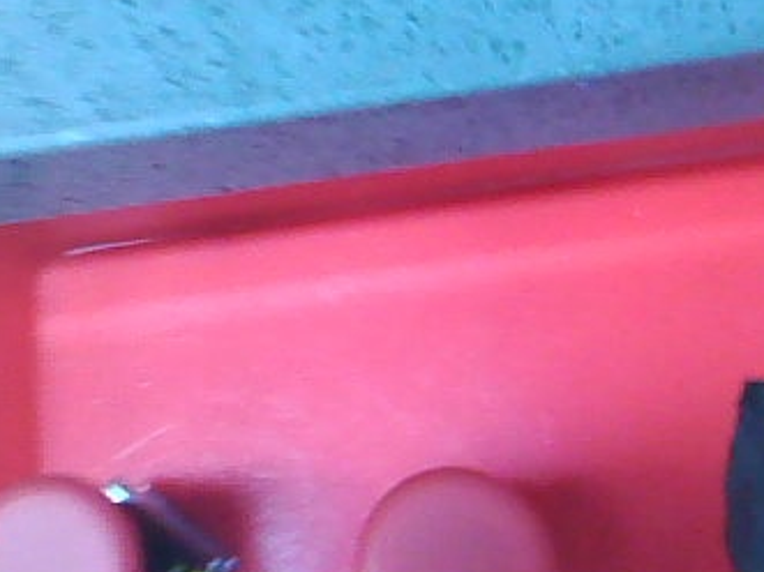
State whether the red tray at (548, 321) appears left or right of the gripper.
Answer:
right
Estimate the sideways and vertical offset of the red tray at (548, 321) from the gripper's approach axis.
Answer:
right 5.0 cm, down 7.3 cm
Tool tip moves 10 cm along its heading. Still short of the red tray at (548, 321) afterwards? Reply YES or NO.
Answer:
YES
